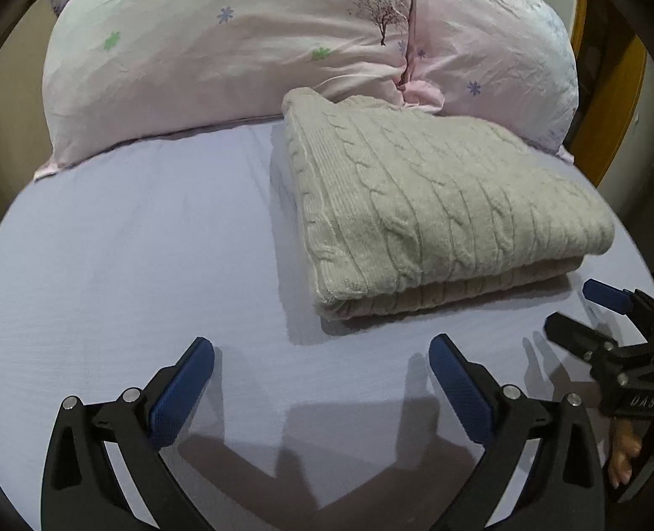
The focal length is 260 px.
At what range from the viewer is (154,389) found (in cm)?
6.0

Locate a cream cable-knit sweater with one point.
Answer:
[432, 200]

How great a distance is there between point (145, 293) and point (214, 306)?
38 mm

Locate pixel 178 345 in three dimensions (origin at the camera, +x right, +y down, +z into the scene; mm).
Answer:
(-60, 32, 91)

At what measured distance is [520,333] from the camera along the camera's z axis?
0.111 m

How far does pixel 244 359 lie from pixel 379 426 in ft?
0.190

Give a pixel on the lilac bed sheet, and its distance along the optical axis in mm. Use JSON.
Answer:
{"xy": [133, 251], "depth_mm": 115}

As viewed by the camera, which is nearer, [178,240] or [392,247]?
[392,247]

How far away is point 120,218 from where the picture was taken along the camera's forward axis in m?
0.128

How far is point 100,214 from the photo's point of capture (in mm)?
128

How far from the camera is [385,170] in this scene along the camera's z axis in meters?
0.099

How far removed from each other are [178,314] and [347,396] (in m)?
0.078

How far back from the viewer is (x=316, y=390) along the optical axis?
0.296ft

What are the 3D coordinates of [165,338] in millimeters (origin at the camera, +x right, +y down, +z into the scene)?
(-67, 30, 91)

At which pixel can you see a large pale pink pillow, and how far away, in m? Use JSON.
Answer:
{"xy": [238, 61], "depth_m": 0.163}

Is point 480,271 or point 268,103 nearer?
point 480,271

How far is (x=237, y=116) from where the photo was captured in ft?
0.667

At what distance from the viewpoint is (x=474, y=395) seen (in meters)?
0.064

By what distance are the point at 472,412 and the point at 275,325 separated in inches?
3.18

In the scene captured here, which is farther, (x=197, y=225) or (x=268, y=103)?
(x=268, y=103)
